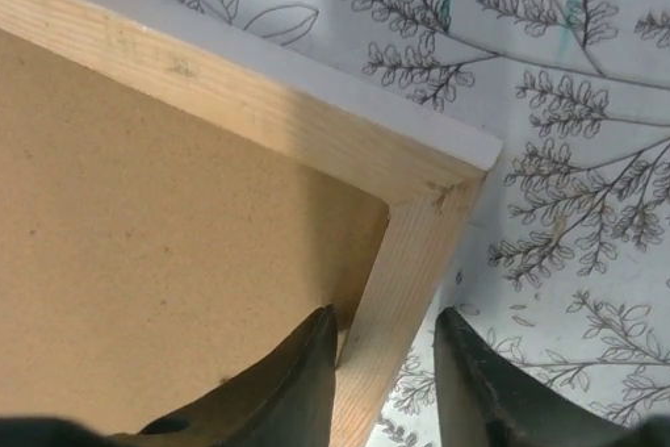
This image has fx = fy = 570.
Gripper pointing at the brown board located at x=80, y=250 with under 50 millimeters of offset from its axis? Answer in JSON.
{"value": false}

